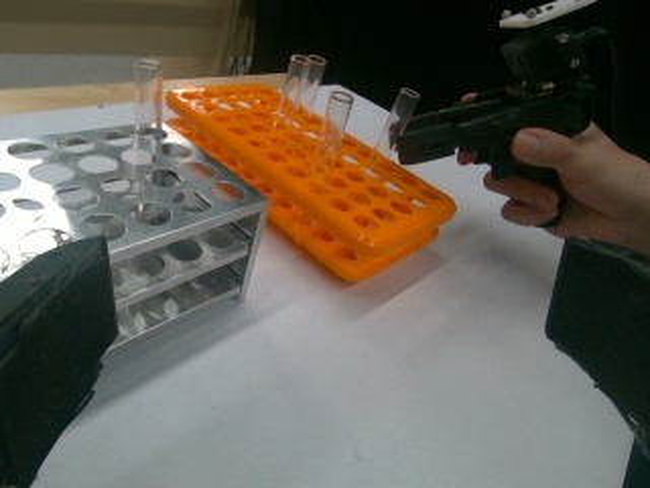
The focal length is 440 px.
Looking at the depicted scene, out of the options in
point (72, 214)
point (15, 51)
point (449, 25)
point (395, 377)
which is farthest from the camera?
point (15, 51)

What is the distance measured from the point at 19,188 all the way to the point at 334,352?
18.4 cm

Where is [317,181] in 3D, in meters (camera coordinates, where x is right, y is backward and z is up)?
(-0.006, -0.318, 0.044)

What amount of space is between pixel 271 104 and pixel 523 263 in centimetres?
27.7

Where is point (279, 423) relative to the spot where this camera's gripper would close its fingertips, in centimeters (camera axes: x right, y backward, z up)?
(-2.2, -10.3, -8.6)

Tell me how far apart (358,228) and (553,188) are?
0.170m

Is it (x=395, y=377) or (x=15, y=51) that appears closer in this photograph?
(x=395, y=377)

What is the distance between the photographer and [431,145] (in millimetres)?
328

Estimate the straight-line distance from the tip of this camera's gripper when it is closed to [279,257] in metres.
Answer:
0.209

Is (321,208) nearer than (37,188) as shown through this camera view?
No

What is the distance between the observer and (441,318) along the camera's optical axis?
1.049 feet

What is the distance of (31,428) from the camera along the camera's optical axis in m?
0.059

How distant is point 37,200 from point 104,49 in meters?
1.608

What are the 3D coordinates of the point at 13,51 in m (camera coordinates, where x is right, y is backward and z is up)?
(-0.976, -1.287, 0.603)

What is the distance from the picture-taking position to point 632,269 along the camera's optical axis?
0.252ft

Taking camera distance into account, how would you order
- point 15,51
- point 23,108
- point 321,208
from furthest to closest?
point 15,51, point 23,108, point 321,208

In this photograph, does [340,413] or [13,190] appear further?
[340,413]

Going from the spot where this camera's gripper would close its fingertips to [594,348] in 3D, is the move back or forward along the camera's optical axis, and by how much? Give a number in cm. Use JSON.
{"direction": "back", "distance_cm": 2.9}

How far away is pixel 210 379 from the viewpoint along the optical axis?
22.2cm

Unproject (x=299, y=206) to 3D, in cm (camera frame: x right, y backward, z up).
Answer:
(-1.8, -30.6, 2.6)

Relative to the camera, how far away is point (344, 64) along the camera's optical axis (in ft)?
4.645

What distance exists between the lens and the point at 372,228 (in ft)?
0.986

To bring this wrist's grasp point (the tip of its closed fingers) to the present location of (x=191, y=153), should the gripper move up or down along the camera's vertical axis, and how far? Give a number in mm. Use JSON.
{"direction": "up", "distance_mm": 54}

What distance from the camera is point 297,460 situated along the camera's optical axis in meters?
0.203

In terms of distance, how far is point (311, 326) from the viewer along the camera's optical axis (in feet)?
0.900

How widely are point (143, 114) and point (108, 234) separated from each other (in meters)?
0.102

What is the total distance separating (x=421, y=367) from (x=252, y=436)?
0.384 feet
